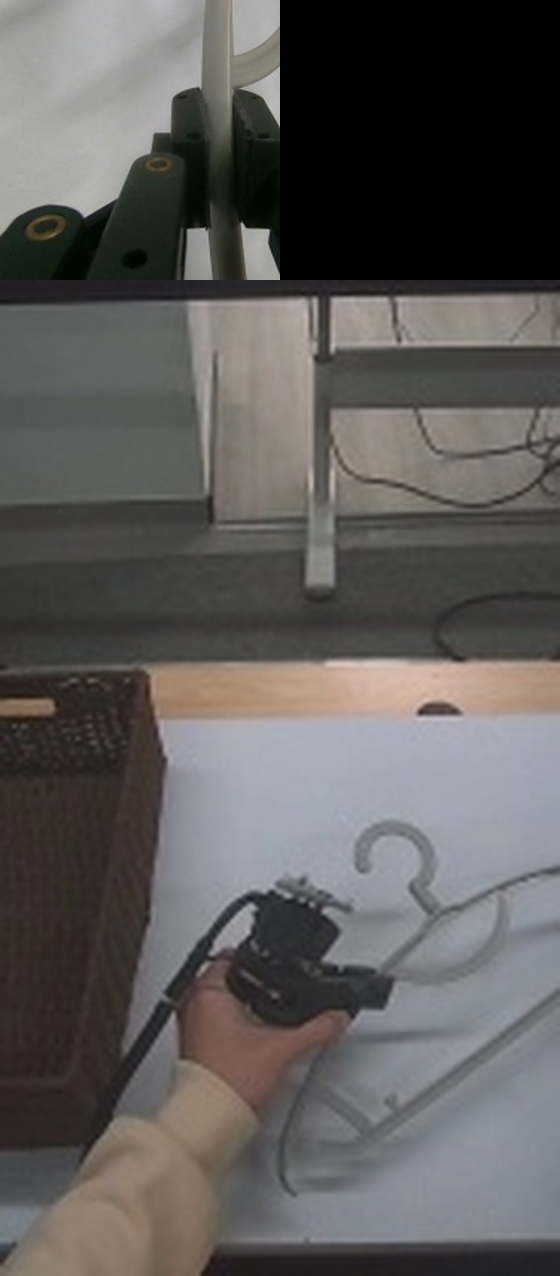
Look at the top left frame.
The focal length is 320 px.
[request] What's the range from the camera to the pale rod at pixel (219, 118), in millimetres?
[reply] 101 mm
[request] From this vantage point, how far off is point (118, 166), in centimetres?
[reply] 15.0 cm
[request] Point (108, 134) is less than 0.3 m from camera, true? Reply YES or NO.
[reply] YES
